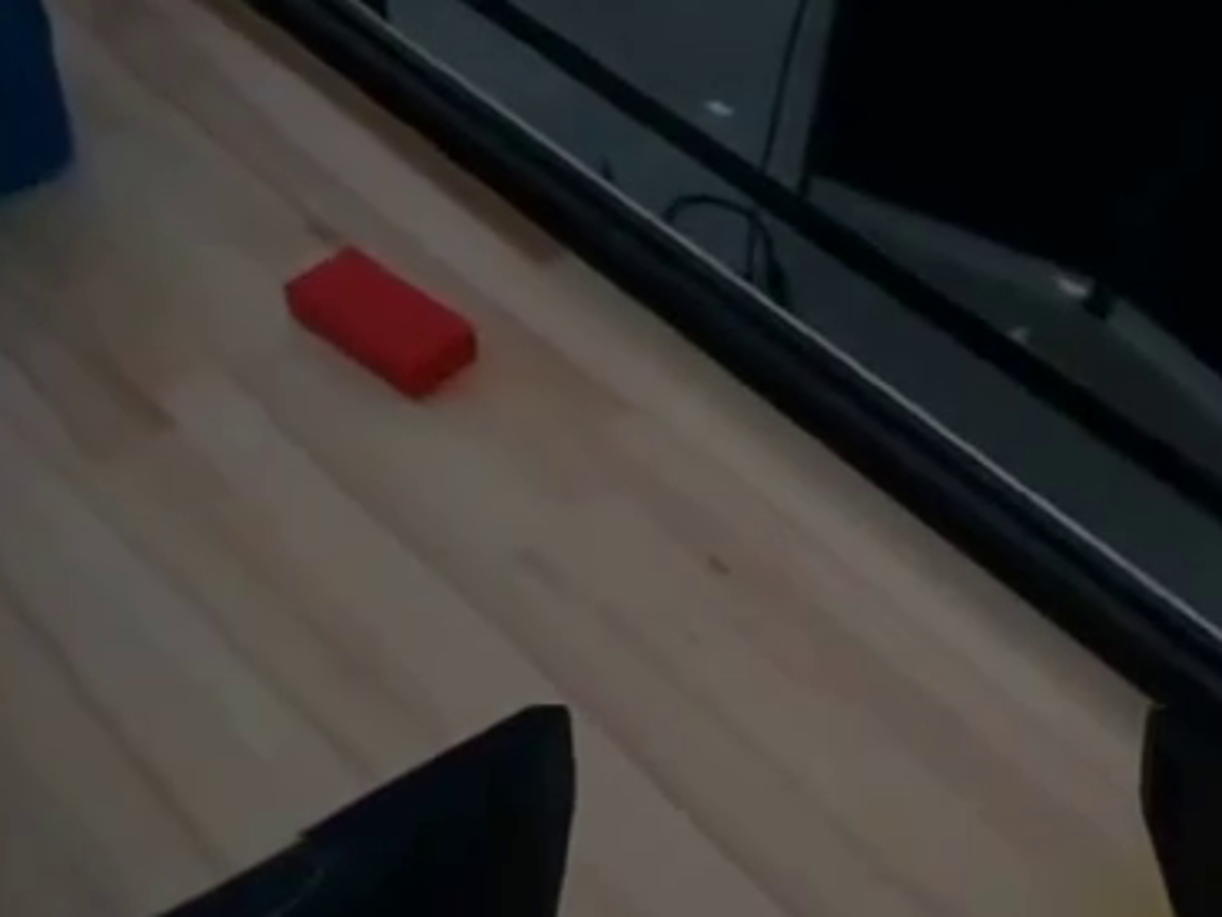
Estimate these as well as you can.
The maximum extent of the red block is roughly sixty-four millimetres.
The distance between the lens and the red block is three hundred sixty-two millimetres.
